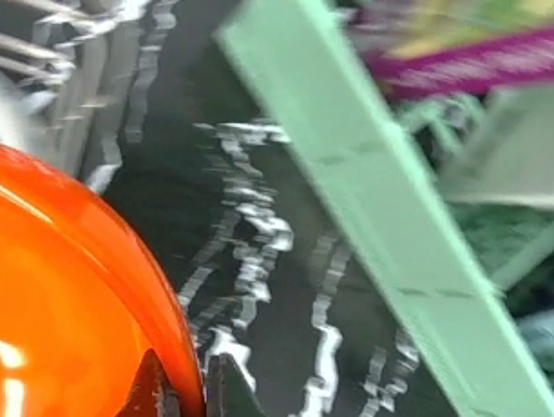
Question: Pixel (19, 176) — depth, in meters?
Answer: ~0.109 m.

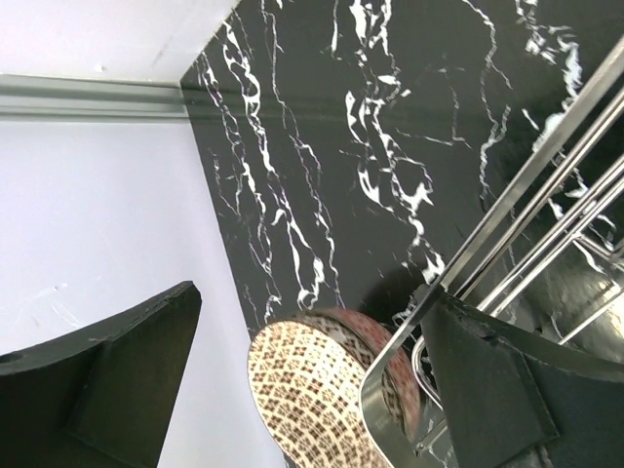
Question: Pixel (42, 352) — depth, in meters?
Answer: ~0.073 m.

